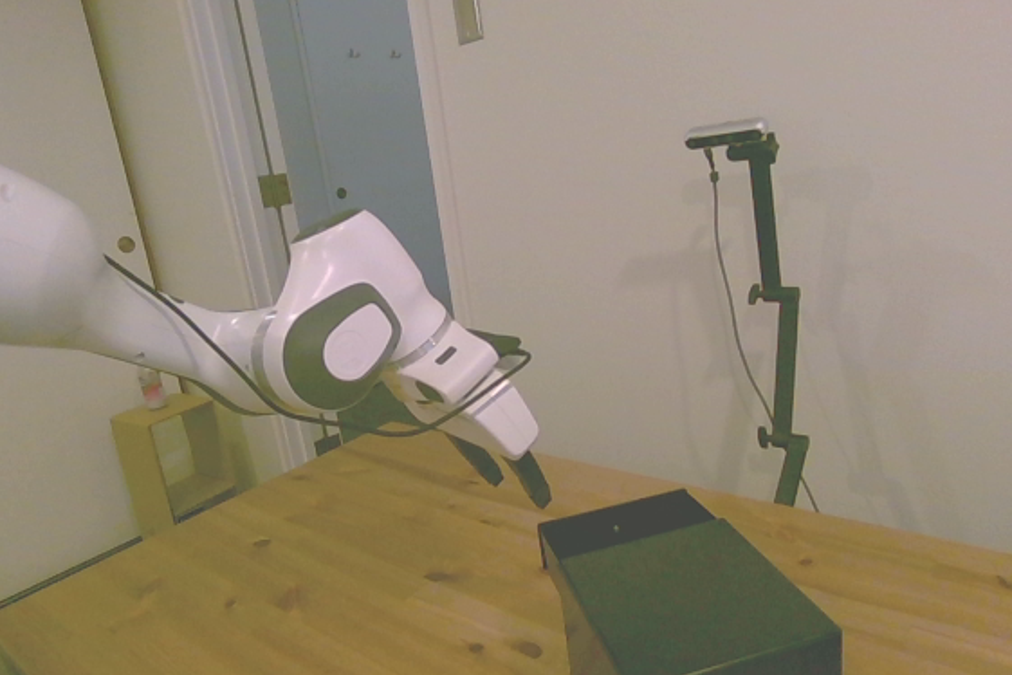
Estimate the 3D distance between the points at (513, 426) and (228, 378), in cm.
24.8
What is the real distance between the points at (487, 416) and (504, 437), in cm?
2.5
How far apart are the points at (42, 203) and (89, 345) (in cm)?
13.4
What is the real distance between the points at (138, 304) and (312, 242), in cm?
14.3
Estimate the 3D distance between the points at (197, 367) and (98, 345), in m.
0.086
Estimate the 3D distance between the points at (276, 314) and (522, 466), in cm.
27.3
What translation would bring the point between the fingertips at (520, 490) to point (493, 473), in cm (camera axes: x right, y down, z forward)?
-2.9, -1.2, 2.7
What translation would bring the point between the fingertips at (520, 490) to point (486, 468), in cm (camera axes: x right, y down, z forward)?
-3.7, -2.0, 2.1
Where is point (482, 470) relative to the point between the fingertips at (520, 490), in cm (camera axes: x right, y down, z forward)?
-4.1, -1.8, 1.8
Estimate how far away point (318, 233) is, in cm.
58.1
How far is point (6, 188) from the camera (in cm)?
40.5
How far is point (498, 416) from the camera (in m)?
0.616
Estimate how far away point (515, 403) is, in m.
0.624
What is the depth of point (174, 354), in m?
0.581
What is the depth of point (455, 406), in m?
0.621
